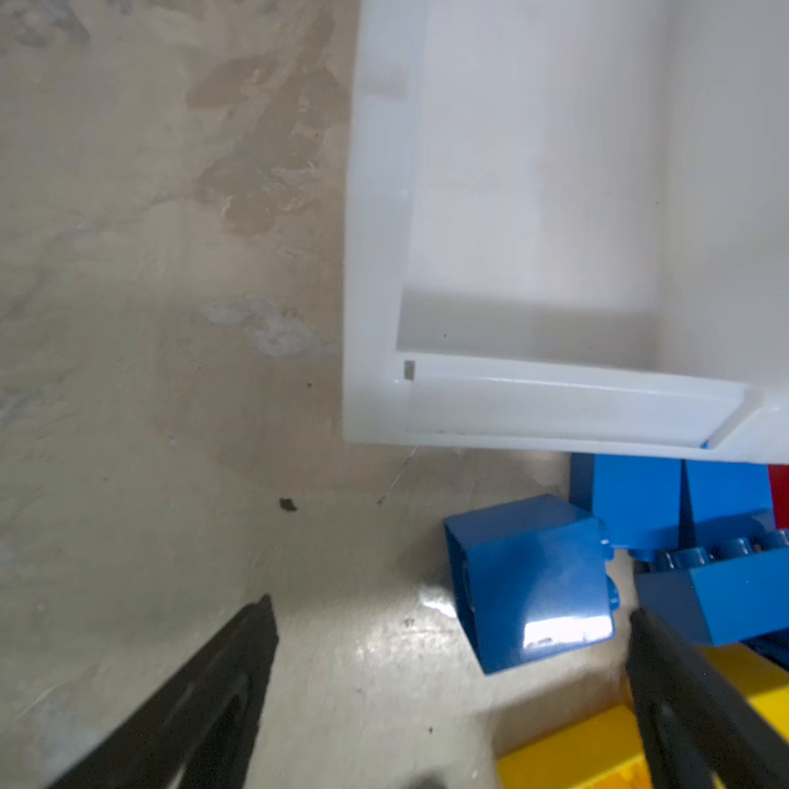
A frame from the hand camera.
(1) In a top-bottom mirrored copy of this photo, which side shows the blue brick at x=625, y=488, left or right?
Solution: right
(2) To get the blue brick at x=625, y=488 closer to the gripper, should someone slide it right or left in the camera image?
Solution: left
